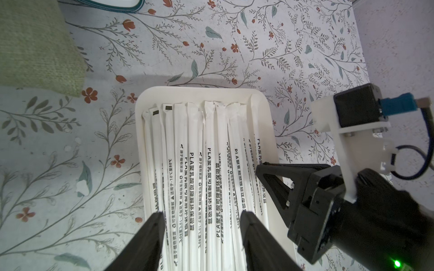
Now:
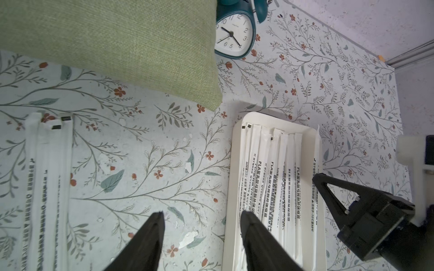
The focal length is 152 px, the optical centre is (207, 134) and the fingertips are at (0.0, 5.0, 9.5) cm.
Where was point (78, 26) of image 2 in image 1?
out of view
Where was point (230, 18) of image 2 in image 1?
out of view
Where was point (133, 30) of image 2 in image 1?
out of view
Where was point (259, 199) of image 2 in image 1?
[198, 203]
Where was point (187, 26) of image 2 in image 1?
out of view
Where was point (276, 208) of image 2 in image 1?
[225, 205]
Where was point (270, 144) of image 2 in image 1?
[202, 125]
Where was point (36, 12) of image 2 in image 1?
out of view
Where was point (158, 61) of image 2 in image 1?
out of view
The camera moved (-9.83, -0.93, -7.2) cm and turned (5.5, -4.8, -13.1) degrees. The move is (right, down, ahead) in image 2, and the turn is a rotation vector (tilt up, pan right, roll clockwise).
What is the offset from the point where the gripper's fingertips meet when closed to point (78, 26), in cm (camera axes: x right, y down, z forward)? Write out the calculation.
Match in image 1: out of view, so can't triangulate
Depth by eye ≈ 12.6 cm
Right of the camera ≈ -10.7 cm
Down from the camera ≈ -8.4 cm
Offset = (right, down, depth) − fingertips = (-10.7, -8.4, 12.6) − (0.0, 5.0, 9.5) = (-10.7, -13.4, 3.1) cm
Is that point where the fingertips would close? no
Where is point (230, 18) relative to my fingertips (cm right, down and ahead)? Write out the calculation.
Match in image 1: out of view, so can't triangulate
Depth by eye ≈ 23.3 cm
Right of the camera ≈ 3.7 cm
Down from the camera ≈ -16.7 cm
Offset = (right, down, depth) − fingertips = (3.7, -16.7, 23.3) − (0.0, 5.0, 9.5) = (3.7, -21.7, 13.8) cm
Is that point where the fingertips would close? no
